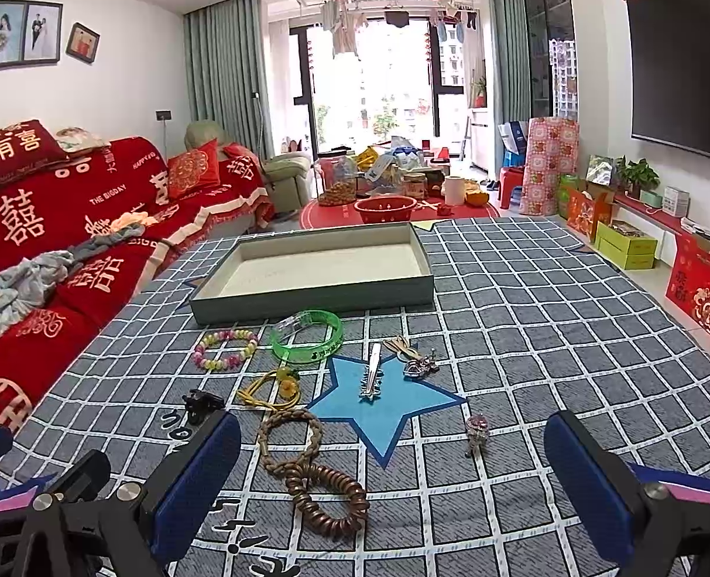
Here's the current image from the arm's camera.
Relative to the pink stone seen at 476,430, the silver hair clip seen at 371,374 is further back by 6 cm.
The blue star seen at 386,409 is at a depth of 27 cm.
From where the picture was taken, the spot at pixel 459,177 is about 122 cm away.
